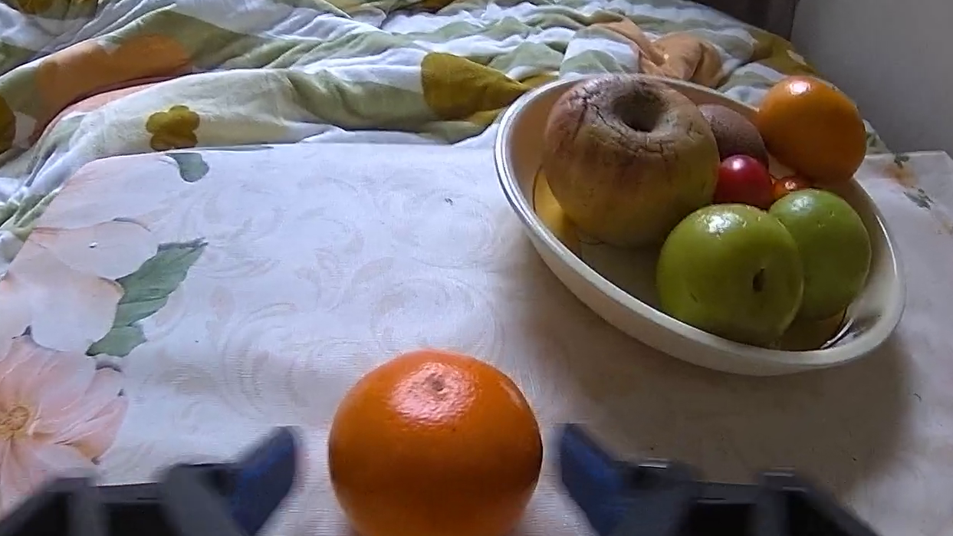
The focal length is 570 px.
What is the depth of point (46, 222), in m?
0.24
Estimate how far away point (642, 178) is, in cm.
18.6
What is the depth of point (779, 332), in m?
0.17
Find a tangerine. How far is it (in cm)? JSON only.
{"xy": [433, 441], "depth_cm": 13.0}
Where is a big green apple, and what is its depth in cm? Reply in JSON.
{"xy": [727, 264], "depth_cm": 16.1}
